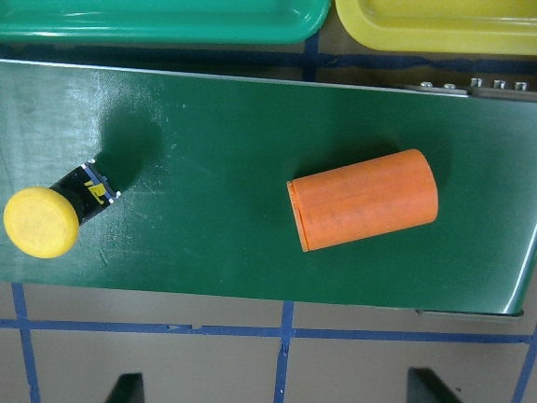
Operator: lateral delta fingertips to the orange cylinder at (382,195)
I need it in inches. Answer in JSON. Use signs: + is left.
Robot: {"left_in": -2.9}
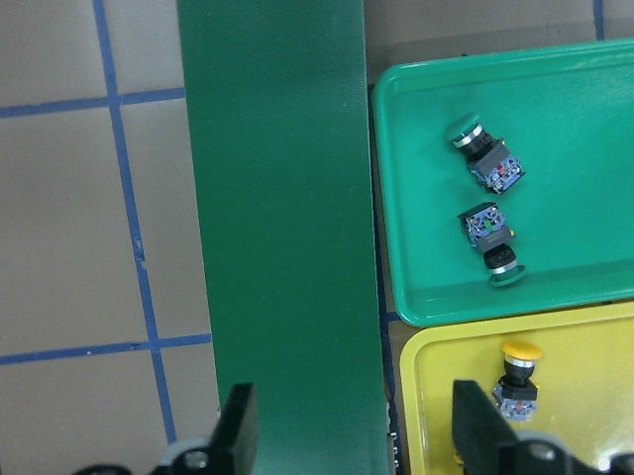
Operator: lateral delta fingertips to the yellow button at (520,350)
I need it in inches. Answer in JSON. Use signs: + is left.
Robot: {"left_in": -7.5}
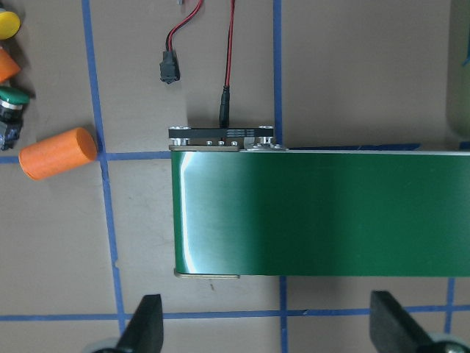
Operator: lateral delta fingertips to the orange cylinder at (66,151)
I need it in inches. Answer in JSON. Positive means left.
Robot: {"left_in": 8.9}
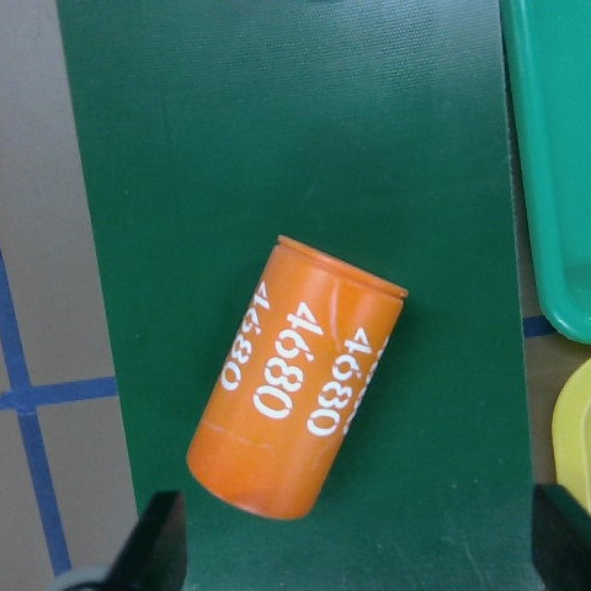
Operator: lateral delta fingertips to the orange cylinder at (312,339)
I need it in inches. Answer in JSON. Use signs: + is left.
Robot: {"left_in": 0.5}
